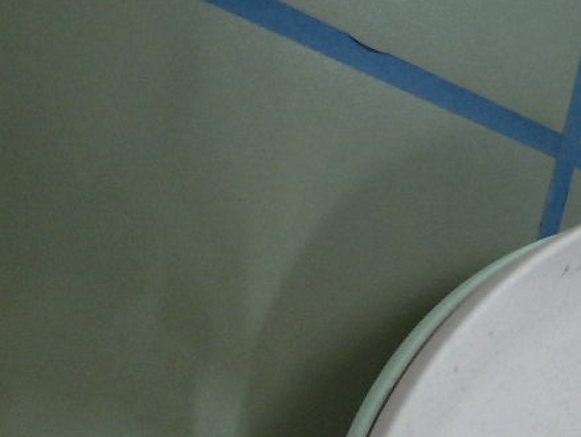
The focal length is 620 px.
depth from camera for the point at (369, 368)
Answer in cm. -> Estimated at 20.2 cm.
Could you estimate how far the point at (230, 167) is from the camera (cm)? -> 18.5 cm or so.
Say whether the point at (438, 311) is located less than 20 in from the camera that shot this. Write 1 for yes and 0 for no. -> 1
